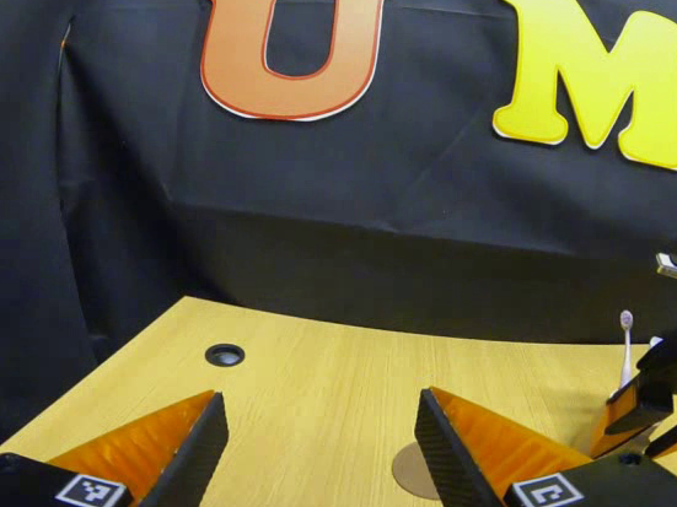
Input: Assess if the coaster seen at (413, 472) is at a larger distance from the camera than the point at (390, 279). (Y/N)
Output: N
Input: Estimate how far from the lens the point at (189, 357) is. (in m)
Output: approximately 0.477 m
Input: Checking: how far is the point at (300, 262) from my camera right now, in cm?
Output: approximately 59.6 cm
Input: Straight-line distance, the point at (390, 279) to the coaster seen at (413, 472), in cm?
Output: approximately 33.0 cm
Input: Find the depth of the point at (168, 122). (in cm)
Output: approximately 52.6 cm
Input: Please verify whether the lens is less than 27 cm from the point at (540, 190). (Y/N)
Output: N
